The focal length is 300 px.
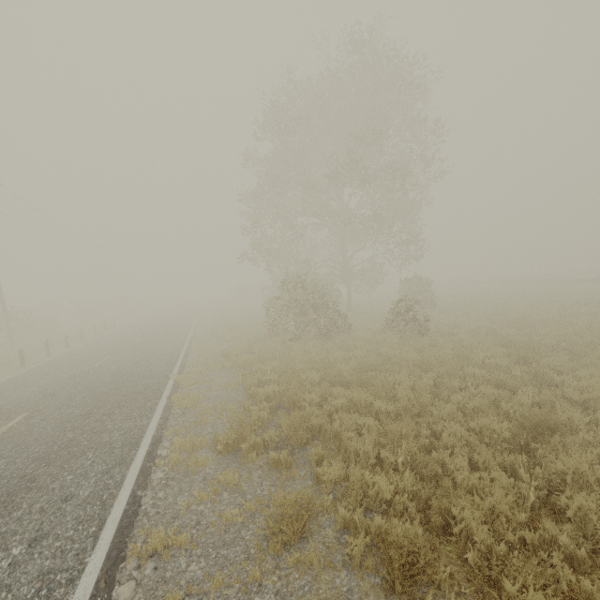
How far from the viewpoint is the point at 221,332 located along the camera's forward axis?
2017 centimetres

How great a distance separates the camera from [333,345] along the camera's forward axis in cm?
1329

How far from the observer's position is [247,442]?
6258mm

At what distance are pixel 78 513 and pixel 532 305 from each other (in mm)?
22812

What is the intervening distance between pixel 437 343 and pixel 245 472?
9785mm

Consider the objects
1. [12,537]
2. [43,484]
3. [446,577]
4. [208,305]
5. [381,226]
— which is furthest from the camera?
[208,305]

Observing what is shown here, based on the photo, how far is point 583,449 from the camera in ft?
16.4

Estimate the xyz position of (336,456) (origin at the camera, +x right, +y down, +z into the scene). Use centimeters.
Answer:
(68, 294, 564)

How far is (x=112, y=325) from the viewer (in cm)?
3344

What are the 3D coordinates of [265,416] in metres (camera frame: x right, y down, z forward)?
(-0.81, 2.78, 7.14)

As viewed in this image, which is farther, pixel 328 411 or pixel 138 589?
pixel 328 411

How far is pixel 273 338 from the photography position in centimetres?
1530

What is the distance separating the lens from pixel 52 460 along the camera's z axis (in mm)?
5883

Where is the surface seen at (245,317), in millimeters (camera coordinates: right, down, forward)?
(-4650, 1471, 25438)

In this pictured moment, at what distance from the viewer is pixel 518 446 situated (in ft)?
17.9

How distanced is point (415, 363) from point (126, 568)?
8.38 meters

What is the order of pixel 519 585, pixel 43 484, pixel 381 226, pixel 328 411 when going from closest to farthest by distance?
1. pixel 519 585
2. pixel 43 484
3. pixel 328 411
4. pixel 381 226

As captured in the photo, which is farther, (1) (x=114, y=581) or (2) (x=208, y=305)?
(2) (x=208, y=305)

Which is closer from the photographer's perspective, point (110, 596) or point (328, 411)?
point (110, 596)

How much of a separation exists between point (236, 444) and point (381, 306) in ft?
75.8

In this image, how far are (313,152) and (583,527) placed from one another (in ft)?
78.3

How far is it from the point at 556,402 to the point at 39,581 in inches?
367

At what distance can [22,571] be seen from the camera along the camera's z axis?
3.55m
